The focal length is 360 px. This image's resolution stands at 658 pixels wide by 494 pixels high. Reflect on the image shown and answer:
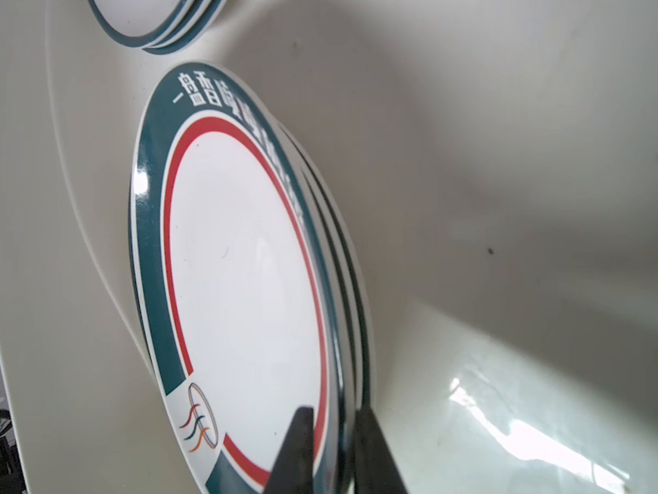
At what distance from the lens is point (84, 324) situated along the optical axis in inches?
8.65

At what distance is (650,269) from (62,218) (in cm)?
26.2

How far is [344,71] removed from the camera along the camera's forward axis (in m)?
0.119

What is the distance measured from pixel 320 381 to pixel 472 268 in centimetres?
6.1

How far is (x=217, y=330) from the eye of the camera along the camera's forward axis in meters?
0.182

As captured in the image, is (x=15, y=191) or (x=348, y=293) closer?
(x=348, y=293)

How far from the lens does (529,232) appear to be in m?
0.093

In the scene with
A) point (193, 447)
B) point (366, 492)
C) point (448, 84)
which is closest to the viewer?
point (366, 492)

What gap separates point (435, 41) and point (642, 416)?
10.1 cm

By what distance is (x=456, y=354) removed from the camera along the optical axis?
4.62 inches

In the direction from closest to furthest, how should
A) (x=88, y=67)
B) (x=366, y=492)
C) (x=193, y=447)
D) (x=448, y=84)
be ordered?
1. (x=366, y=492)
2. (x=448, y=84)
3. (x=193, y=447)
4. (x=88, y=67)

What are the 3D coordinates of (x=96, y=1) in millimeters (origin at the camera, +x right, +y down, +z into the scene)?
(-125, -124, 188)

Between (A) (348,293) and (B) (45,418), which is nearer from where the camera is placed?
(A) (348,293)

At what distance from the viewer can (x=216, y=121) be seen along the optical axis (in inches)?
5.34

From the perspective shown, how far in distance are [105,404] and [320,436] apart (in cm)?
17.6

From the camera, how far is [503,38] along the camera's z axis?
8.4cm

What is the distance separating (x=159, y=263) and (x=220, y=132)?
9.3 centimetres

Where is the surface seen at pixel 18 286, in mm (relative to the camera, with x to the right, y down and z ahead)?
(-168, 19, 200)

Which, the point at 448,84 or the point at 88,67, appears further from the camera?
the point at 88,67

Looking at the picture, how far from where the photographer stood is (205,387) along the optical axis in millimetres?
192

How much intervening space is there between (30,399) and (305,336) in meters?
0.171

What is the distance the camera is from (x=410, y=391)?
13.2cm

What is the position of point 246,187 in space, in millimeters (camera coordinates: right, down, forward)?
(-33, -22, 143)
